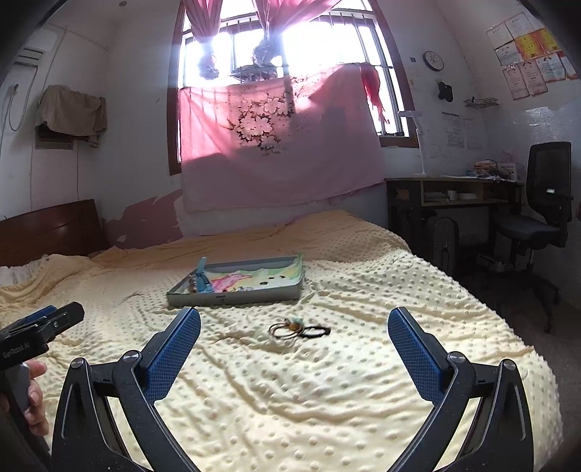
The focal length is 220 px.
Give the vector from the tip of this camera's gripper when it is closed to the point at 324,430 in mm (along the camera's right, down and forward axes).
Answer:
(32, 155, 40)

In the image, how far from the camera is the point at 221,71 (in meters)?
1.211

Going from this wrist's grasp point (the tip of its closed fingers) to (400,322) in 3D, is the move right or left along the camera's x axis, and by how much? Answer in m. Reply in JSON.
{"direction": "right", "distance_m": 0.047}

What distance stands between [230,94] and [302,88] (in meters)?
0.495

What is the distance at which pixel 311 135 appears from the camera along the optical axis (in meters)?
1.279

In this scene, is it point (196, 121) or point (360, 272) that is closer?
point (360, 272)

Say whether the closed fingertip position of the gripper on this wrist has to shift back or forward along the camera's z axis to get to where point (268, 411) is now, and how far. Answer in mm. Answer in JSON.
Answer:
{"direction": "forward", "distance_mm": 82}

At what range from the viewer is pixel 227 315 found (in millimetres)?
418

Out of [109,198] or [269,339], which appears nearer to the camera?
[269,339]

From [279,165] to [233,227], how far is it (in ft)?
1.648

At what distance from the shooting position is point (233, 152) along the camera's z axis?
132.4 centimetres

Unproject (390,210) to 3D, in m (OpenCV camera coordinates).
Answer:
(0.628, -0.222, 1.329)

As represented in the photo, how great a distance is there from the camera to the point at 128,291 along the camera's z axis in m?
0.595

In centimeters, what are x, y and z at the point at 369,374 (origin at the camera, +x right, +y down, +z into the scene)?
(8.9, 15.1, 21.8)

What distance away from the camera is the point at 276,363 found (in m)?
0.287

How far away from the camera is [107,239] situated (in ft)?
4.894

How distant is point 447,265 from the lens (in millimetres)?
1005

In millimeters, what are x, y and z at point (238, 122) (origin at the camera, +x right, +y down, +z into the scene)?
(-357, -811, 1286)

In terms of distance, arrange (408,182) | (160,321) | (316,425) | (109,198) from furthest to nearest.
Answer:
(109,198) → (408,182) → (160,321) → (316,425)

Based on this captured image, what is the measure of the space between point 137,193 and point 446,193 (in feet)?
6.966

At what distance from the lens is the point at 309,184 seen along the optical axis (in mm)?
1344

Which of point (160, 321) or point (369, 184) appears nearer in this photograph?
point (160, 321)

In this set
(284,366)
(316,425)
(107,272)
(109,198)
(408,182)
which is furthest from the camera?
(109,198)

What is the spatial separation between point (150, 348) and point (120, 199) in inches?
77.01

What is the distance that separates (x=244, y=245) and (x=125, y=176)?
120.5 centimetres

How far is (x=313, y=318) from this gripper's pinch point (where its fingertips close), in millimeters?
286

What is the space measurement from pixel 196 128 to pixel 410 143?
1.484 metres
